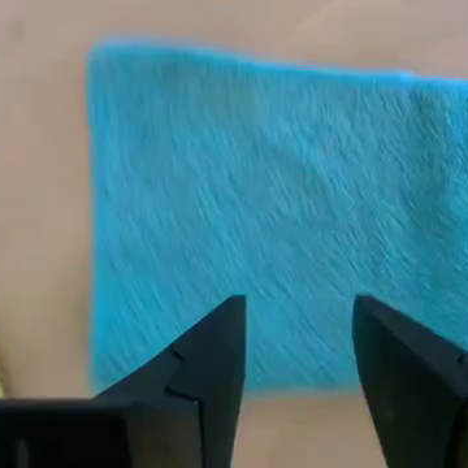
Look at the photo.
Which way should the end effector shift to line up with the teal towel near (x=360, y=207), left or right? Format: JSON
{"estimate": "right"}
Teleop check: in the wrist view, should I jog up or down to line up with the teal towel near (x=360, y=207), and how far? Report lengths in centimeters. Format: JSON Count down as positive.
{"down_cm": -0.1}
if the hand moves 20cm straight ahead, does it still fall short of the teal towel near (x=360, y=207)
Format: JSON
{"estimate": false}
